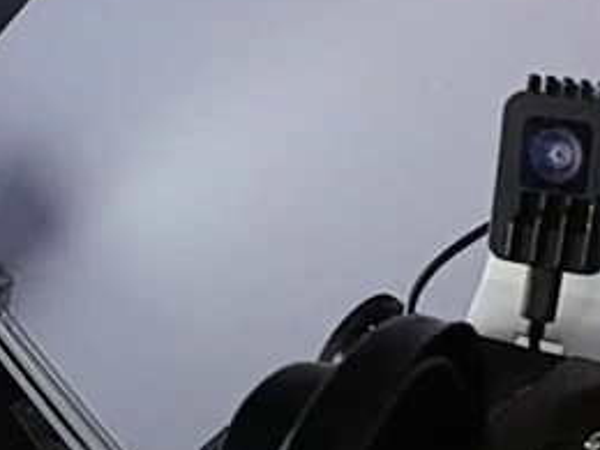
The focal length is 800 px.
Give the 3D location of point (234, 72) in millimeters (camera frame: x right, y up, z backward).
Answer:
(-64, 150, -777)

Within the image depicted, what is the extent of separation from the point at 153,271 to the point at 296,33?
279mm

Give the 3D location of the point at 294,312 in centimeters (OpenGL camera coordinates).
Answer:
(-0.5, -8.5, -76.9)

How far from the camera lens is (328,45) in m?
0.752

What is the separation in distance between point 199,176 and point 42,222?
0.191 metres

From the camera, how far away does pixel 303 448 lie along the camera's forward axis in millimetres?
95

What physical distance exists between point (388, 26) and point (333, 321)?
0.285m

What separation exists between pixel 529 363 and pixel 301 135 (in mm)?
572

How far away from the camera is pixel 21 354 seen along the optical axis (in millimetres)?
835

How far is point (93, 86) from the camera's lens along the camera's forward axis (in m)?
0.816

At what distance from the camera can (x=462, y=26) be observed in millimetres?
719

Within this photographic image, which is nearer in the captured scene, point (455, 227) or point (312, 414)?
point (312, 414)

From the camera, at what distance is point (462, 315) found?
0.727m

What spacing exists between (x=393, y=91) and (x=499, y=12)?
0.125 metres

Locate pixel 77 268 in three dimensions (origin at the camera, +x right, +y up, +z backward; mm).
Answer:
(-237, -48, -827)

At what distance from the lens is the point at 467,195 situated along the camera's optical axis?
72.4cm

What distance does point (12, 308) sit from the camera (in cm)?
84.9

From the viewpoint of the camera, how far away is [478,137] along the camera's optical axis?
71.9 centimetres
